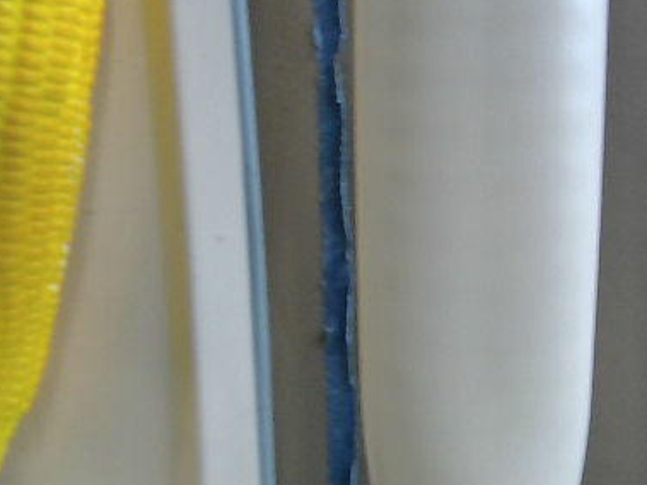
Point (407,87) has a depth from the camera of eleven centimetres.
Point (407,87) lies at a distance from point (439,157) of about one centimetre.
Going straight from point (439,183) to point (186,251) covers sixteen centimetres.
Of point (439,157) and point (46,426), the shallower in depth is point (439,157).
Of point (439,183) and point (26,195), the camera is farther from point (26,195).
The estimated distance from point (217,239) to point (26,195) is six centimetres.
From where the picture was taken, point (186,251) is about twenty-six centimetres away.
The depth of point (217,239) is twenty-five centimetres.
